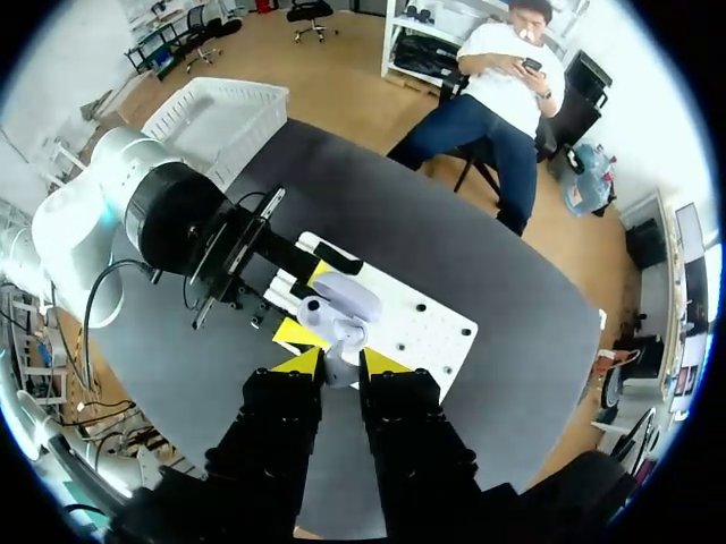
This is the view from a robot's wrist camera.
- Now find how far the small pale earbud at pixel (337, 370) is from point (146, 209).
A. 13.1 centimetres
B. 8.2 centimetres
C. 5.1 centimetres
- A
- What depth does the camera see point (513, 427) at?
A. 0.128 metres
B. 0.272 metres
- B
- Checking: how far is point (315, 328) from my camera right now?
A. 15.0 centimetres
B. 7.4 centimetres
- A
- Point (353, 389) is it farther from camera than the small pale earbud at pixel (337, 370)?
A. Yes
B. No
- A
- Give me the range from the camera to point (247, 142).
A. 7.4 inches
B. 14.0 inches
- B
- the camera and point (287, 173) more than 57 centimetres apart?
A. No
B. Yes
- A
